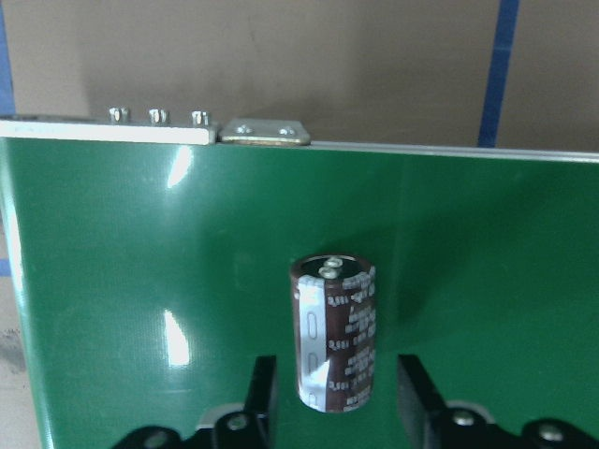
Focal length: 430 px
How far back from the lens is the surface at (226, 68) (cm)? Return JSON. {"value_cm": 21.1}
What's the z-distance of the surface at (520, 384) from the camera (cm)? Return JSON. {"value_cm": 19.2}
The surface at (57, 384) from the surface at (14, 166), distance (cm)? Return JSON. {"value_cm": 9.0}
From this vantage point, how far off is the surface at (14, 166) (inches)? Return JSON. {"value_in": 5.9}
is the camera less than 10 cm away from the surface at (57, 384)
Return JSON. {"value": false}
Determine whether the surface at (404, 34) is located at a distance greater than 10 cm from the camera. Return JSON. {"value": true}
